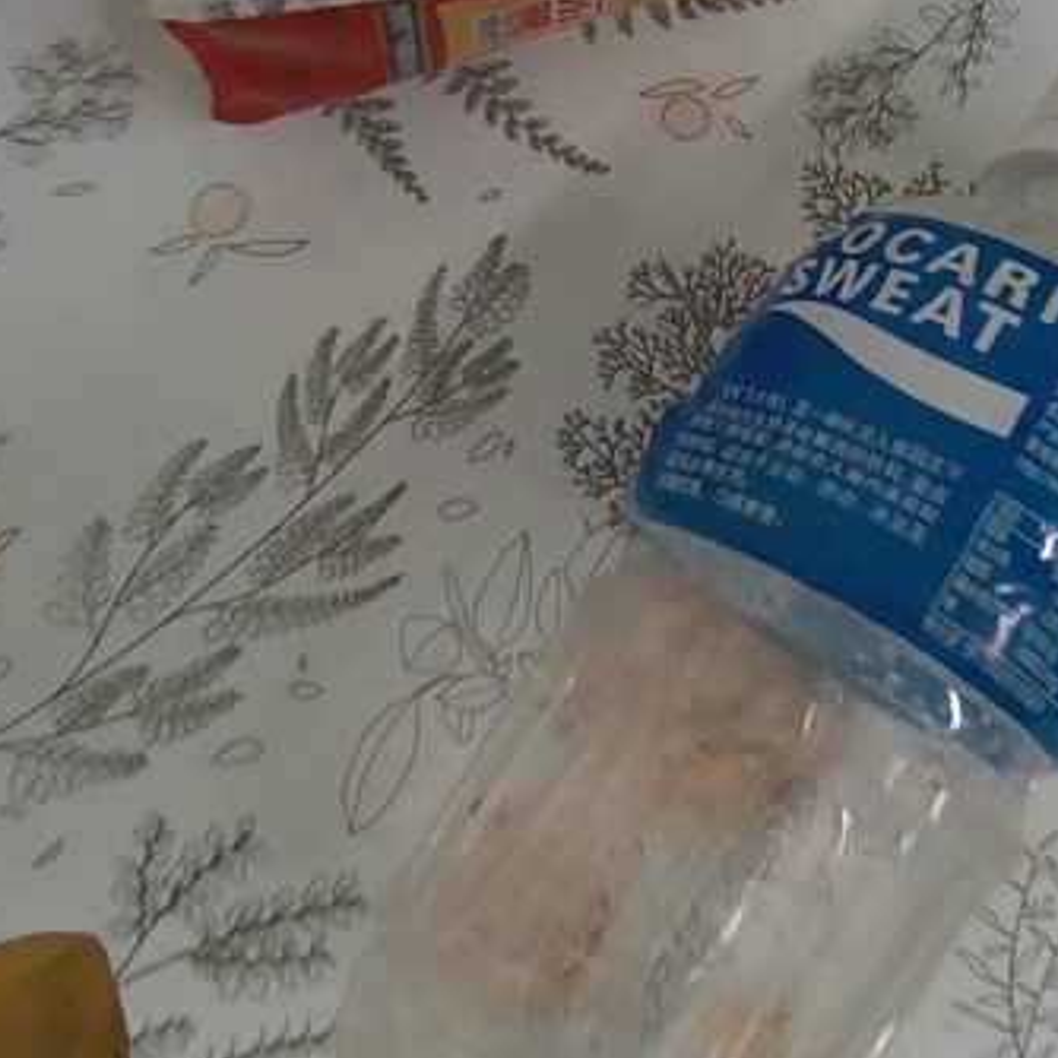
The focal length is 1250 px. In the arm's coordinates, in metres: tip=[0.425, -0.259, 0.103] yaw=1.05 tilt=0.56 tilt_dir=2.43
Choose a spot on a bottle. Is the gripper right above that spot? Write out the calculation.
Bottle: pixel (787, 812)
Going straight down, the gripper lands at: (659, 893)
Offset right in the image ≈ 0.013 m
Offset up in the image ≈ 0.009 m
Image right, in the arm's axes = (cos(yaw), sin(yaw)) = (cos(1.05), sin(1.05)) = (0.498, 0.867)
Image up, in the arm's axes = (-sin(yaw), cos(yaw)) = (-0.867, 0.498)
Move = offset right * image right + offset up * image up = 0.013 * (0.498, 0.867) + 0.009 * (-0.867, 0.498) = (-0.001, 0.016) m
Goal = tip + move = (0.425, -0.259) + (-0.001, 0.016) = (0.424, -0.243) m
Distance to move = sqrt((-0.001)^2 + 0.016^2) = 0.016 m
Lined up (within 0.02 m)? 0.016 < 0.02, so yes
